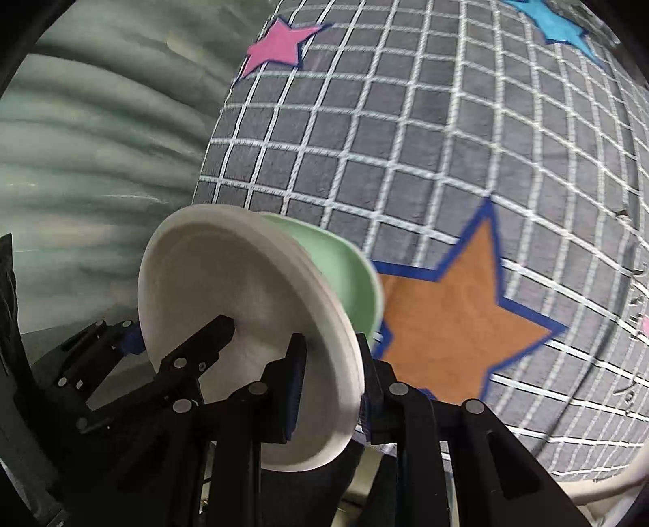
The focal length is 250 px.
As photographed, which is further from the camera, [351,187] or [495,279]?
[351,187]

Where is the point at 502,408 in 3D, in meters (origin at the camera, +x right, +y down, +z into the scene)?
(0.279, 0.216, 0.276)

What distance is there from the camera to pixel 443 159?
28.8cm

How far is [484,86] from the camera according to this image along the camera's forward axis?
0.786 feet

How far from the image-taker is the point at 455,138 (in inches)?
10.90

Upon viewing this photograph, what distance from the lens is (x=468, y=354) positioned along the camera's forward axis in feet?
0.966

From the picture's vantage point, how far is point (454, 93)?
0.864 feet

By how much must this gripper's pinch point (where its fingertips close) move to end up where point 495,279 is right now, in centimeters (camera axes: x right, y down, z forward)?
(22.4, -2.6, 14.7)

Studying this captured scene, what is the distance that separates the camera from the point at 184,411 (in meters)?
0.065

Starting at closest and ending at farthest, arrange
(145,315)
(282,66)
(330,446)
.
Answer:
1. (330,446)
2. (145,315)
3. (282,66)

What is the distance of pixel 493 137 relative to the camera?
25.5 cm

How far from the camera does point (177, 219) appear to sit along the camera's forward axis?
113 millimetres

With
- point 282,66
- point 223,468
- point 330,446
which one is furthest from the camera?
point 282,66

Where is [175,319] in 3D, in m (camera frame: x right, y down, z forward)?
(-0.106, 0.034, 0.152)

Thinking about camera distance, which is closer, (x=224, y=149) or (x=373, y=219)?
(x=373, y=219)

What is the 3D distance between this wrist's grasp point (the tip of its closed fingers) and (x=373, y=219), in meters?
0.239

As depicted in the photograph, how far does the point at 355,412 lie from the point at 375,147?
33.5 cm

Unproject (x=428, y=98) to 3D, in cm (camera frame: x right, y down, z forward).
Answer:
(15.1, -25.6, 28.0)

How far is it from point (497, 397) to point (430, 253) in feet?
0.831

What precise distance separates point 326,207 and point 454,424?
0.327m

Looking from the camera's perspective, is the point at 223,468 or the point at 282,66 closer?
the point at 223,468

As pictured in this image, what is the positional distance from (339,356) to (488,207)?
302 mm

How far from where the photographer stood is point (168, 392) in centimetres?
6.8

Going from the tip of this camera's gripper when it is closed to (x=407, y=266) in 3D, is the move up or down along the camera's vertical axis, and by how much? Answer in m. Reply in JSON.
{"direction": "up", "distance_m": 0.043}

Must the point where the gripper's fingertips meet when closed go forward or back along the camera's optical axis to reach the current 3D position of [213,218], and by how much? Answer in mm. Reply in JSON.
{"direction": "back", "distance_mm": 25}

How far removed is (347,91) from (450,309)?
1.191 feet

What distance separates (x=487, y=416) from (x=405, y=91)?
0.401 m
